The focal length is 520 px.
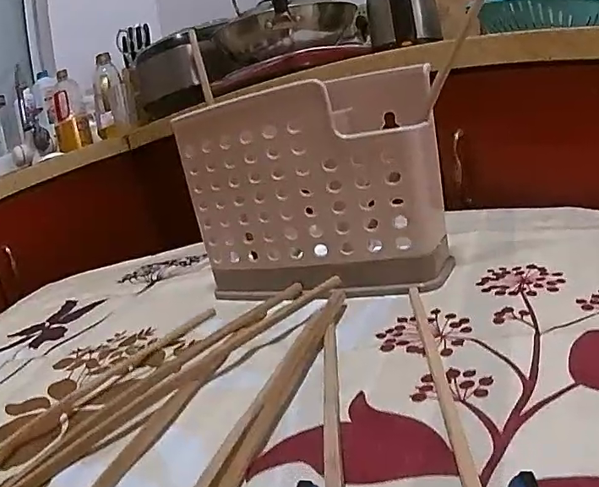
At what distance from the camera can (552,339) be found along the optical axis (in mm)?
231

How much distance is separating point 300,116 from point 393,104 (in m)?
0.070

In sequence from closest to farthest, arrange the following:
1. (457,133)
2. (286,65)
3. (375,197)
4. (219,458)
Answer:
(219,458) → (375,197) → (457,133) → (286,65)

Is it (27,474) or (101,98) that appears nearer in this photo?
(27,474)

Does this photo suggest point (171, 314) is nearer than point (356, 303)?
No

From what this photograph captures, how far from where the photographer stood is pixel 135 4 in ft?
5.687

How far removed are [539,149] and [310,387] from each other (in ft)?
1.589

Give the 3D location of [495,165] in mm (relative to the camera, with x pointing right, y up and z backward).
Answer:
(245, 108, -633)

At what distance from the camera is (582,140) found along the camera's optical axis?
54.8 cm

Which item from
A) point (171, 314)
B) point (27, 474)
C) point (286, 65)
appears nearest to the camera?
point (27, 474)

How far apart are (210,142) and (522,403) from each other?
274 millimetres

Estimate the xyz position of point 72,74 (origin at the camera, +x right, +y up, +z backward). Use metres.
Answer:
(-0.758, 0.580, -1.531)

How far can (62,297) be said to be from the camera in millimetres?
599

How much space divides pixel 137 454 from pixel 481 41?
0.572 metres

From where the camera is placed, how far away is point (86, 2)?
1.589 meters

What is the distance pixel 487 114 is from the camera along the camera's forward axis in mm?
618

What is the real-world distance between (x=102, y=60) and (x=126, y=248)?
594mm

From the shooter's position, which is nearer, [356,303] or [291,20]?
[356,303]

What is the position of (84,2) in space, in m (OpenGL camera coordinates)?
(-0.787, 0.874, -1.580)

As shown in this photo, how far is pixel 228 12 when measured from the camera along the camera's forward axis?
1583 millimetres

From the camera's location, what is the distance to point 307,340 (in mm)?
291

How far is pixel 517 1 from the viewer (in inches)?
31.24

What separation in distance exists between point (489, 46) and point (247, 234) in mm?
396
